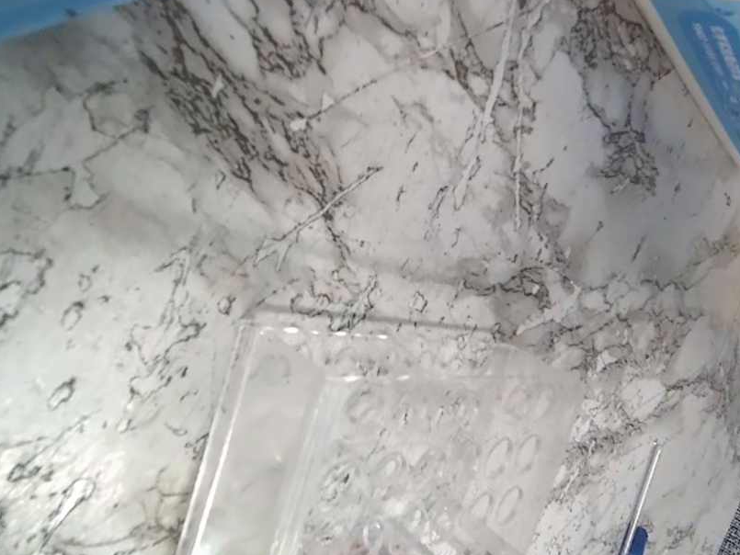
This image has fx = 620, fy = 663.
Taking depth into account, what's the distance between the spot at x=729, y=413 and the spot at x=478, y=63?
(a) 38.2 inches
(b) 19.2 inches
b
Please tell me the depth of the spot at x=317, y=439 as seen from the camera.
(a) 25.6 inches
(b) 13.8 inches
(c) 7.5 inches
c
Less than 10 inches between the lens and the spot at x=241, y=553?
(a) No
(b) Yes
b
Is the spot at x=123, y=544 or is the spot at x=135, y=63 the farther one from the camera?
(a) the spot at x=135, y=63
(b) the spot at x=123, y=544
b
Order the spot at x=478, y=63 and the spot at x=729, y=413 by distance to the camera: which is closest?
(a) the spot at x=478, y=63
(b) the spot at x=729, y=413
a
